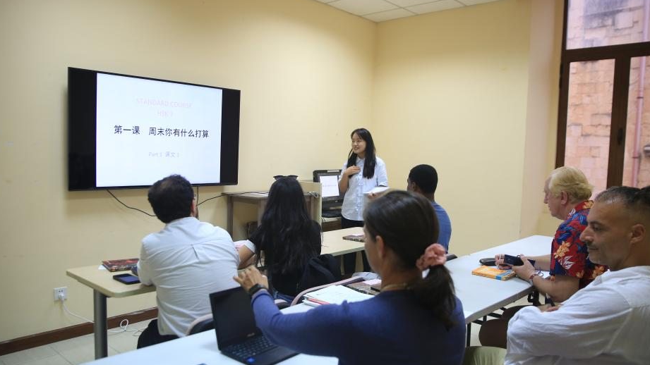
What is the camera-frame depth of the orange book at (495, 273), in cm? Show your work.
Opposite edges: (473, 269), (514, 276)
Physical span parallel to the image plane ≈ 22.7 cm
Span in pixels = √((514 - 473)² + (276 - 269)²) = 42 px
Focal length ≈ 470 px
Depth = focal length × physical span / span in pixels = 470 × 22.7 / 42 = 254.0 cm
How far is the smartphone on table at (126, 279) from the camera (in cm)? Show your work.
Opposite edges: (113, 279), (138, 277)
Physical span parallel to the image plane ≈ 12.3 cm
Span in pixels = √((138 - 113)² + (279 - 277)²) = 25 px
Depth = focal length × physical span / span in pixels = 470 × 12.3 / 25 = 231.2 cm
